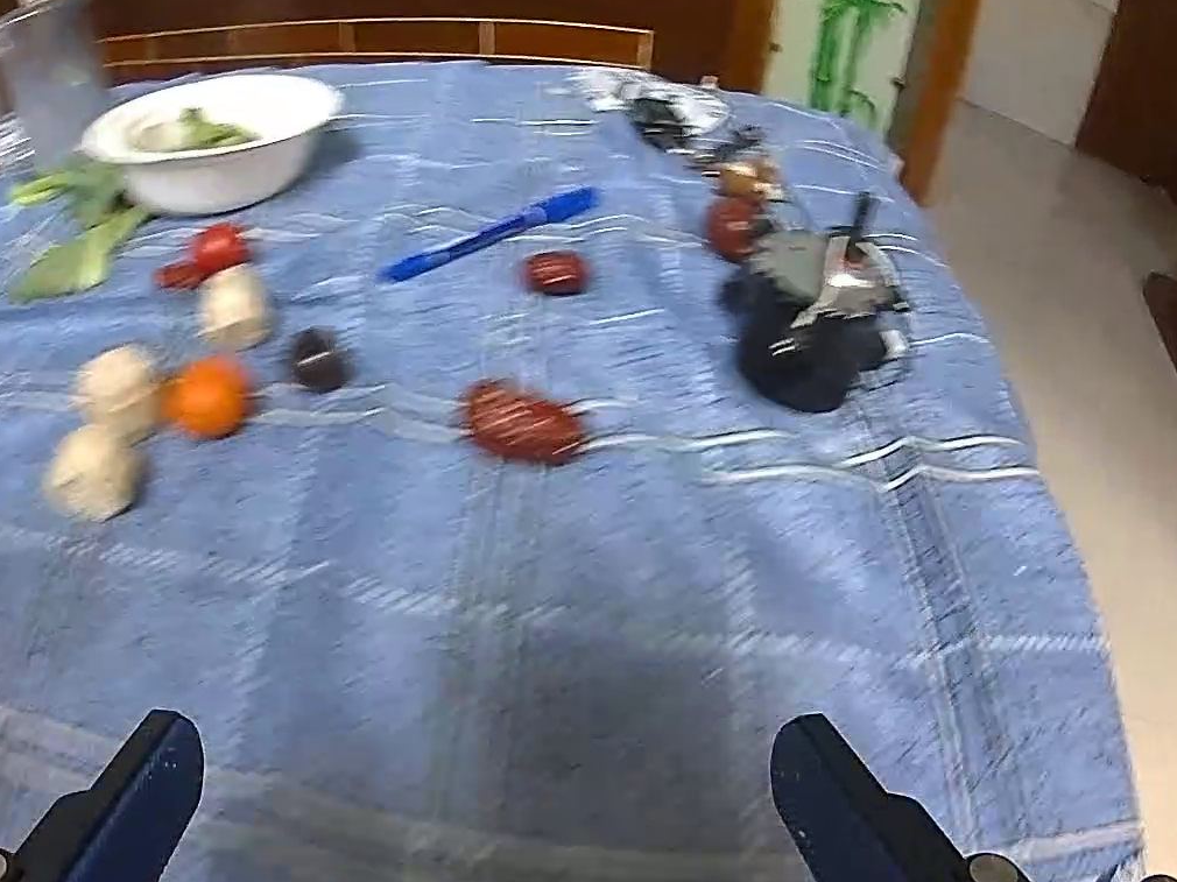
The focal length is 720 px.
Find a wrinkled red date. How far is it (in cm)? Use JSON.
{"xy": [519, 427], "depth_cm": 24.2}
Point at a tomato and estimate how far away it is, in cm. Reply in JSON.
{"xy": [208, 400], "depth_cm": 25.2}
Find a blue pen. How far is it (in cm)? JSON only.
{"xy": [564, 205], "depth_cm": 35.9}
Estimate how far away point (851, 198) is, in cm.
37.4
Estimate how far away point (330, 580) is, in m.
0.225
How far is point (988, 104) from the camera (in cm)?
276.5
